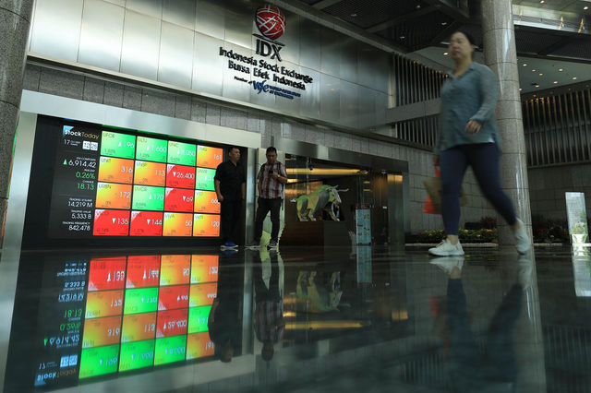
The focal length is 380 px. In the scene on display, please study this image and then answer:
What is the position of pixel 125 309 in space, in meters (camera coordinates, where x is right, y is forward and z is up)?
(-0.51, 1.16, -0.34)

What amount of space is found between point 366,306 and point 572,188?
75.1 feet

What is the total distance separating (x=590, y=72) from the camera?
18.0 meters

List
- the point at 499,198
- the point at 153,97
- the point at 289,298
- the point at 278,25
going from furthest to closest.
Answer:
the point at 278,25
the point at 153,97
the point at 499,198
the point at 289,298

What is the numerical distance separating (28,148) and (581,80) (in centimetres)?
2308

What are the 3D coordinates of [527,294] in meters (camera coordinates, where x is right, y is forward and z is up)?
(0.83, 1.38, -0.35)

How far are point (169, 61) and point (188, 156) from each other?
8.08 ft

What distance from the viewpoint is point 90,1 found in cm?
883

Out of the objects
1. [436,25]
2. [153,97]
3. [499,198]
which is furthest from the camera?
[436,25]

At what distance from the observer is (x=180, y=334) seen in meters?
0.85

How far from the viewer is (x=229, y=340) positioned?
0.79m

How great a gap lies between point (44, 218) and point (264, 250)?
502 cm

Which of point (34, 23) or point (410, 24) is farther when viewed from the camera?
point (410, 24)

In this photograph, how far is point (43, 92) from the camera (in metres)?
8.27

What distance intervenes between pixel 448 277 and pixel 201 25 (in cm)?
1050

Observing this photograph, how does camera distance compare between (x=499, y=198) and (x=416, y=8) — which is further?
(x=416, y=8)

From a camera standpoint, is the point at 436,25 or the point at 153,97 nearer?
the point at 153,97

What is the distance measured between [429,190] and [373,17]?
11651mm

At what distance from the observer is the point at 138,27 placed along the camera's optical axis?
9477mm

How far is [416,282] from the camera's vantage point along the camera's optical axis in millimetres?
1854

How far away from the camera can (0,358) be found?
0.64 m

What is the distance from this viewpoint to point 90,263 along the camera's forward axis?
3.09 meters

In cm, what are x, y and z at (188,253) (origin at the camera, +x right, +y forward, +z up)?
(-147, 530, -78)
